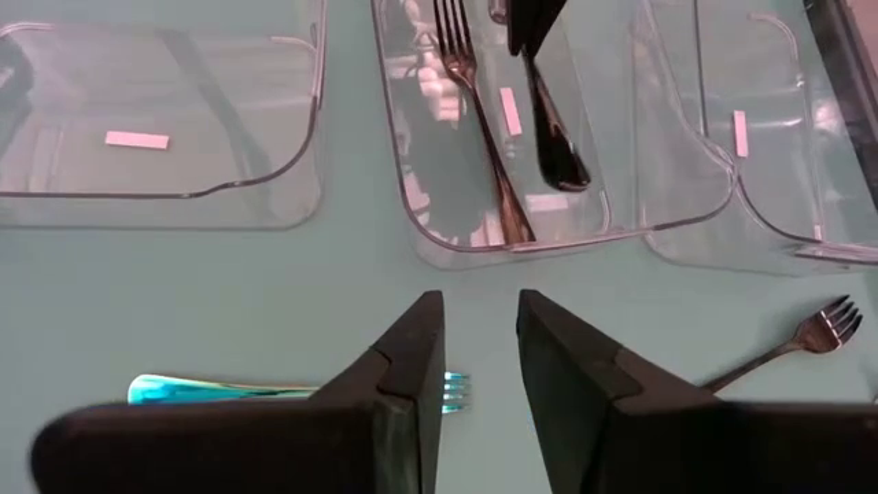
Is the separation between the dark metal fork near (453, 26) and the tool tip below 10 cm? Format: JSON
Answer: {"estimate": false}
